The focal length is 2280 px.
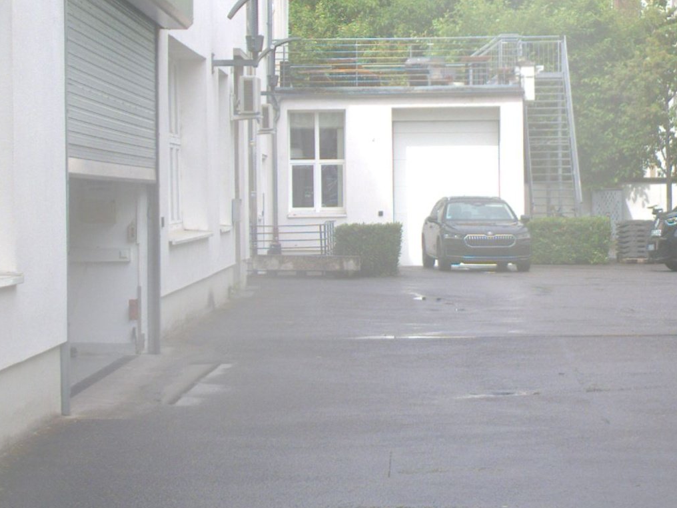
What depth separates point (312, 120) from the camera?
2058 inches

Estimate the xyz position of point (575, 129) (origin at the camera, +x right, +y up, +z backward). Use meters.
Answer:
(6.46, 3.36, -62.31)

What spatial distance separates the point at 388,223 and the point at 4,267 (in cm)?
3797

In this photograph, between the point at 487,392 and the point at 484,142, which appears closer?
the point at 487,392

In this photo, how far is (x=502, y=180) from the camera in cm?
5233

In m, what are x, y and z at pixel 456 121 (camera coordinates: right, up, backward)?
(2.69, 3.02, -52.28)

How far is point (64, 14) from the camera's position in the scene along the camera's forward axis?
15.2 m

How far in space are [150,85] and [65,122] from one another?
511cm

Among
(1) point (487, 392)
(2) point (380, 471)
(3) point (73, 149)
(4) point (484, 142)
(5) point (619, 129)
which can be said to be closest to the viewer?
(2) point (380, 471)

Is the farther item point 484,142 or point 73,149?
point 484,142

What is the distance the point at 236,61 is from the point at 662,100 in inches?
1160

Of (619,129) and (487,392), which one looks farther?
(619,129)

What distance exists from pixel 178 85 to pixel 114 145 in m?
4.81

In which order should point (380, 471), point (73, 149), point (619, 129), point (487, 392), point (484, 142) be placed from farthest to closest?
point (619, 129)
point (484, 142)
point (487, 392)
point (73, 149)
point (380, 471)

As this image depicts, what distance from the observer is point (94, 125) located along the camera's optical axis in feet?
54.7

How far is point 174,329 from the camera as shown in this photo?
2255 cm

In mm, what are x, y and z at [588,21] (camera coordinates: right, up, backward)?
(6788, 6274, -62210)

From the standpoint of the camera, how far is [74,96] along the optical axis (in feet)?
51.6

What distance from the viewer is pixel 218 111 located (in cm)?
2811

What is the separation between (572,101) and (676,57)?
5583 mm

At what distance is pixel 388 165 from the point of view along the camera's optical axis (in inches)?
2035

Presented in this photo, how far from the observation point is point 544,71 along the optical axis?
51.6 meters

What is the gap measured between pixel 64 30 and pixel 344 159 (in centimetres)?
3691
